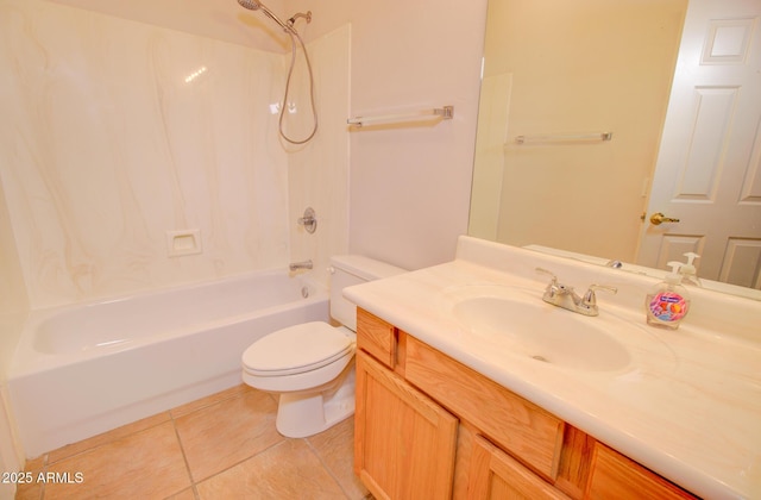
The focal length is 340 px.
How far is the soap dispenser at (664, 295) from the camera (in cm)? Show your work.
Endpoints: (675, 261), (662, 327)
Physical size ≈ 16.2 cm
Apparent size = sqrt((675 - 662)^2 + (327 - 261)^2) = 67 px
Distance = focal length * physical size / apparent size = 340 * 16.2 / 67 = 82.2 cm
